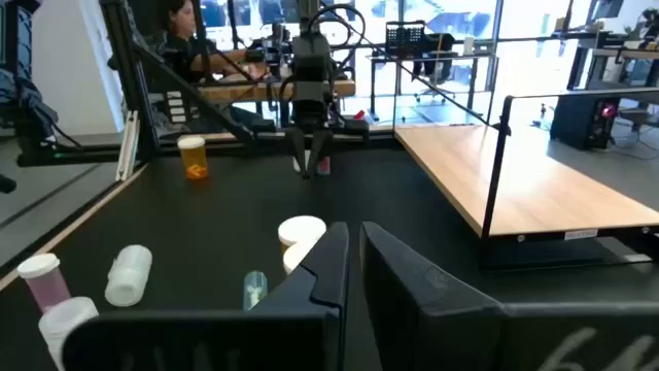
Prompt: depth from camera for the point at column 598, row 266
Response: It's roughly 36.4cm from the lens.

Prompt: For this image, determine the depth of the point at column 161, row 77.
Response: Looks like 65.5cm.

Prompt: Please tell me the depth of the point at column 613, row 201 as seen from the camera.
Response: Around 36.6cm.

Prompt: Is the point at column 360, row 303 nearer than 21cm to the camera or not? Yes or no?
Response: no

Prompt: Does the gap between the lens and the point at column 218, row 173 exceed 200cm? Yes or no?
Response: no

